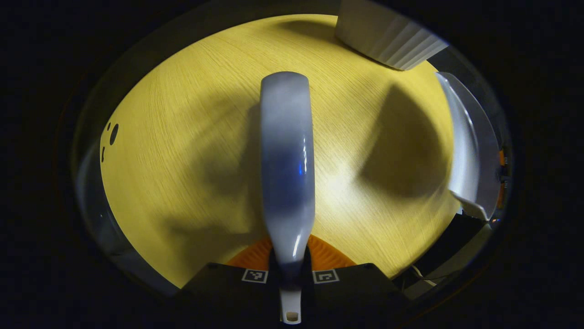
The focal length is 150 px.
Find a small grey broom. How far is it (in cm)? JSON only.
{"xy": [287, 160], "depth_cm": 8.7}
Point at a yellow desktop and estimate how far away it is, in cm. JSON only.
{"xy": [182, 151], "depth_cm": 13.6}
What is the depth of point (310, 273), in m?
0.061
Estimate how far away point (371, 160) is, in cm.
15.0
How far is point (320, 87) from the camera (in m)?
0.147
